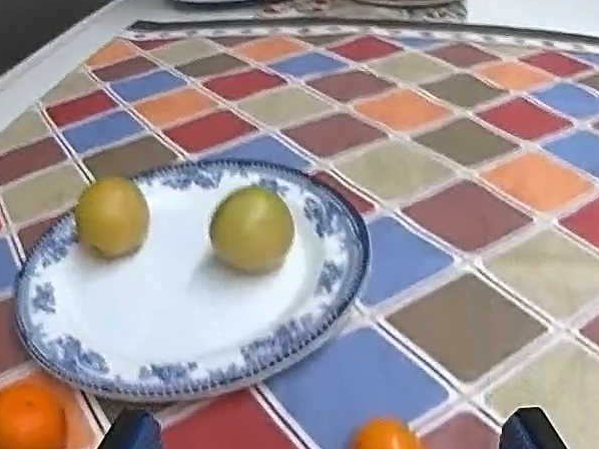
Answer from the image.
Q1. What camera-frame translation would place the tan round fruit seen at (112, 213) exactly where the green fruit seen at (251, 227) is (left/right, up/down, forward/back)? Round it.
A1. right: 9 centimetres, down: 1 centimetre and back: 2 centimetres

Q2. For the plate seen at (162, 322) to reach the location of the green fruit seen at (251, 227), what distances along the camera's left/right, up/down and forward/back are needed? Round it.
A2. right: 5 centimetres, up: 5 centimetres and forward: 1 centimetre

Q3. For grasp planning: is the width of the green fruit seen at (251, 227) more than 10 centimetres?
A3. no

